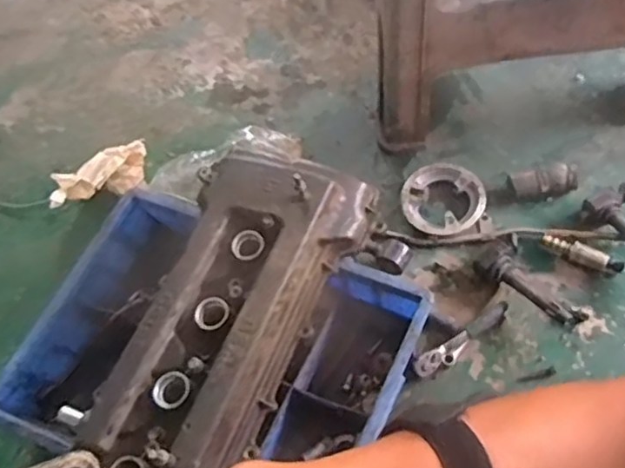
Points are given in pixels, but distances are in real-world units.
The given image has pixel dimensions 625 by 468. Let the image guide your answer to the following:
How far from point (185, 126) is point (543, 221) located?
0.584 metres

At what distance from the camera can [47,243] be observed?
102.5 cm

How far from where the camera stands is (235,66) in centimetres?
110.4

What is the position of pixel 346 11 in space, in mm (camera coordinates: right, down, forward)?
(62, -398, 1127)

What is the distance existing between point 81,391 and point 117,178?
0.314m

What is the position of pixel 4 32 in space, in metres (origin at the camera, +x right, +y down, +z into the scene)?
(-0.563, -0.378, 1.272)

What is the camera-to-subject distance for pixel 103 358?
0.908 metres

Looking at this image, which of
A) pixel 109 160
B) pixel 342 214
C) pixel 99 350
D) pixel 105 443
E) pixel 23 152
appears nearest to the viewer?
pixel 105 443

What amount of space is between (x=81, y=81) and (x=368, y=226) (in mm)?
662

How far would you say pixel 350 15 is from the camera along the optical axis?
1.120 m

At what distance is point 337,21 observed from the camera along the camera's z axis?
1122 mm

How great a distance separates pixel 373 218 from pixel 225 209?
0.177 m

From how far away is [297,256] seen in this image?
0.715 meters

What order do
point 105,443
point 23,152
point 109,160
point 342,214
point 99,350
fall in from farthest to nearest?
point 23,152 → point 109,160 → point 99,350 → point 342,214 → point 105,443

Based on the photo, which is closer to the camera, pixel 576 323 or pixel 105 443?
pixel 105 443

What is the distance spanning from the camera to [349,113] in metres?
1.009

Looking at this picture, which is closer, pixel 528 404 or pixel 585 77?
pixel 528 404

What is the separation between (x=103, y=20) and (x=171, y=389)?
0.797m

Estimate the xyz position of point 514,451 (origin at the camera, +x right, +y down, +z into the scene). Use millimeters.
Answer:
(82, 88, 256)

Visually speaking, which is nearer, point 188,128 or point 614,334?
point 614,334

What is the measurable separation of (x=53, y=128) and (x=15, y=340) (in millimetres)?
363

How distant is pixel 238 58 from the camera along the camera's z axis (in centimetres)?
111.0

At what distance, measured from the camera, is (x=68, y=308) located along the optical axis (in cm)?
88.5
